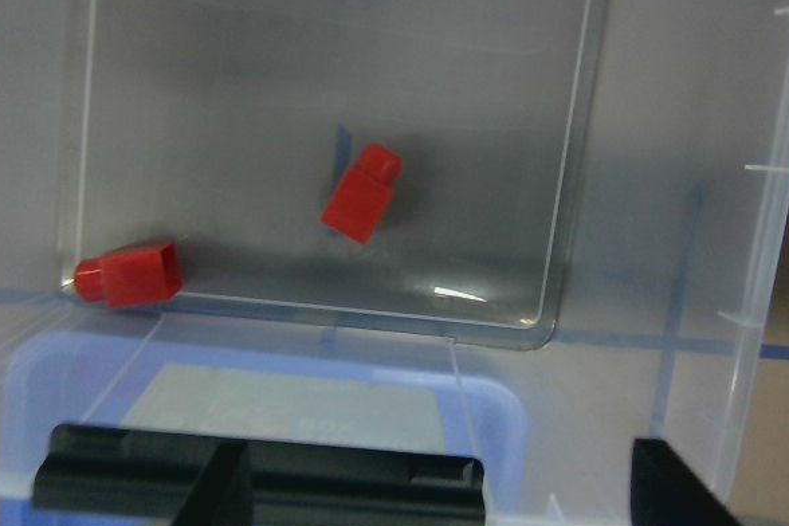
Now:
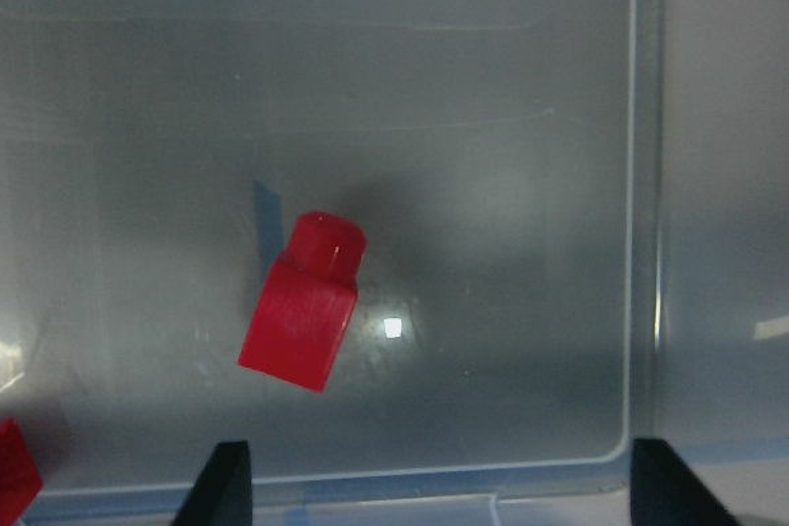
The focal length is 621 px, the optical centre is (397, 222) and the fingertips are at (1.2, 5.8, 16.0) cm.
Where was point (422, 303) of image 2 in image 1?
[427, 212]
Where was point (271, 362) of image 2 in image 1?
[339, 221]
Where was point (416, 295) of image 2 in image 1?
[425, 206]
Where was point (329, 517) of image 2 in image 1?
[350, 335]
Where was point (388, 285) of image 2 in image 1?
[409, 198]
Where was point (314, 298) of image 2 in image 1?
[369, 189]
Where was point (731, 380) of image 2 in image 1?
[610, 292]
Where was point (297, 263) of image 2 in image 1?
[362, 169]
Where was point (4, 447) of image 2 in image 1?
[169, 256]
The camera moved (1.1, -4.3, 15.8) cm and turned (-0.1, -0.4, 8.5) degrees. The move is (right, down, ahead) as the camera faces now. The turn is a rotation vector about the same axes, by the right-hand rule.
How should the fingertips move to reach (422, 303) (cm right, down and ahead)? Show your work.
In image 1: (427, 212)
Lens distortion: small
Corrected for the turn = (427, 212) rotated by (0.1, 0.4, -8.5) degrees = (429, 206)
Shift in y = 206 - 303 = -97 px
Pixels from centre = 206 - 222 = -16 px
Depth = (focal length × move down - pixels from centre × move ahead) / shift = (621 × (-4.3) - (-16) × 15.8) / (-97) = (-2670.3 - (-252.8)) / (-97) = -2417.5 / (-97) = 24.9 cm
Right of the camera = (x - centre x) × depth / focal length = (422 - 397) × 24.9 / 621 = 1.0 cm
Down from the camera = (y - centre y) × depth / focal length = (303 - 222) × 24.9 / 621 = 3.2 cm
From the fingertips = (right, down, depth) - fingertips = (1.0, 3.2, 24.9) - (1.2, 5.8, 16.0) = (-0.2, -2.6, 8.9) cm
Is that point where the fingertips would close? no
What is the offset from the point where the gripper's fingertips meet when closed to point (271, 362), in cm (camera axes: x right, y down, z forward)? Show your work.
In image 1: (339, 221)
Lens distortion: small
Corrected for the turn = (339, 221) rotated by (0.1, 0.4, -8.5) degrees = (344, 228)
Shift in y = 228 - 362 = -134 px
Pixels from centre = 228 - 222 = 6 px
Depth = (focal length × move down - pixels from centre × move ahead) / shift = (621 × (-4.3) - 6 × 15.8) / (-134) = (-2670.3 - 94.8) / (-134) = -2765.1 / (-134) = 20.6 cm
Right of the camera = (x - centre x) × depth / focal length = (271 - 397) × 20.6 / 621 = -4.2 cm
Down from the camera = (y - centre y) × depth / focal length = (362 - 222) × 20.6 / 621 = 4.6 cm
From the fingertips = (right, down, depth) - fingertips = (-4.2, 4.6, 20.6) - (1.2, 5.8, 16.0) = (-5.4, -1.2, 4.6) cm
Is that point where the fingertips would close? no
